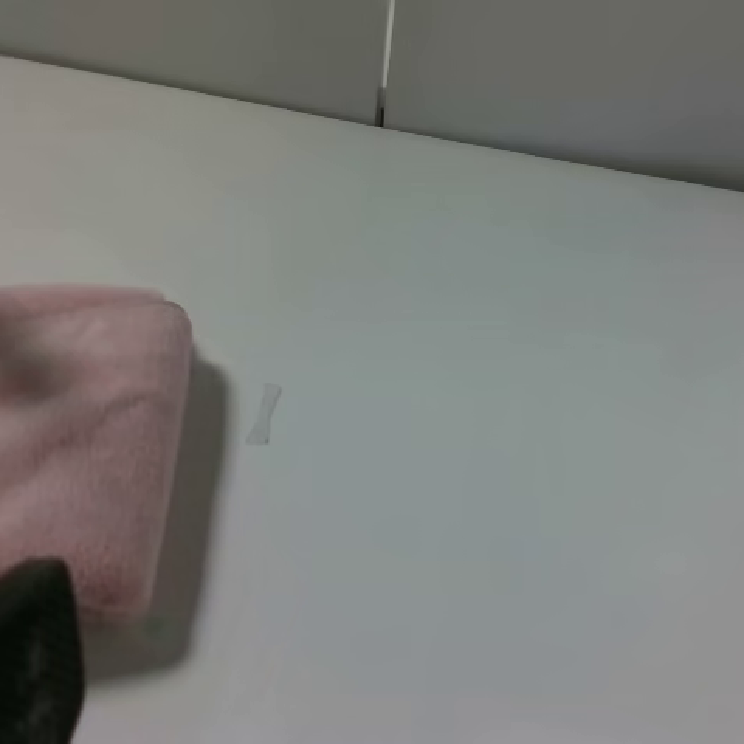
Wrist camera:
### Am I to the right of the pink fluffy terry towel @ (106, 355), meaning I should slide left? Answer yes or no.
yes

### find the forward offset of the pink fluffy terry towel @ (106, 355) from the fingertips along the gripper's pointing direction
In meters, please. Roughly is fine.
0.28 meters

